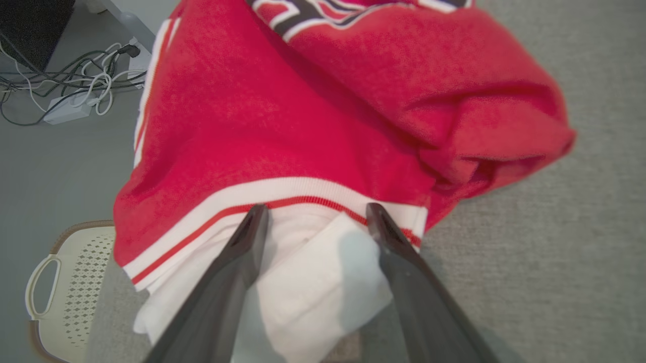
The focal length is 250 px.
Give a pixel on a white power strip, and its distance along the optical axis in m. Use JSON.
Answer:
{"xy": [65, 108], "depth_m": 0.861}

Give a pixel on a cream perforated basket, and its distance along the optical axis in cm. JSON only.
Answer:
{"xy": [65, 282], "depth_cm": 49.8}

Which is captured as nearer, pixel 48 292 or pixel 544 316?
pixel 544 316

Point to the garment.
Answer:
(327, 111)

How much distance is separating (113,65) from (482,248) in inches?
46.75

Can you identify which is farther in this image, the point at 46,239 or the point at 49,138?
the point at 49,138

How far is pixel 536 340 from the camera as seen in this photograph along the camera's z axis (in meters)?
0.084

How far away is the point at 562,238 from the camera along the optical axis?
9.3 centimetres

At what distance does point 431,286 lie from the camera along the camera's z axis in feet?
0.216

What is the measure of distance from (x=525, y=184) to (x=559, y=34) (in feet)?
0.326

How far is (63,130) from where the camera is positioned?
840 mm

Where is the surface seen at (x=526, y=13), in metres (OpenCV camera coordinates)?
(0.122, -0.099, 0.144)

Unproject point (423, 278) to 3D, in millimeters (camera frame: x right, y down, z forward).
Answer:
(27, 28, 69)

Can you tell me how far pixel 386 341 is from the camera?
96 mm

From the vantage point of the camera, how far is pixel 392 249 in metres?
0.079

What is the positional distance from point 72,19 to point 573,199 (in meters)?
1.779

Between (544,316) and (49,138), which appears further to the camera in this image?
(49,138)

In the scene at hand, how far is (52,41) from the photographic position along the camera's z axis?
1003 millimetres

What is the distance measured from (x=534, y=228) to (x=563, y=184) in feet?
0.077

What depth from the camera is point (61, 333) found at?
1.479 ft
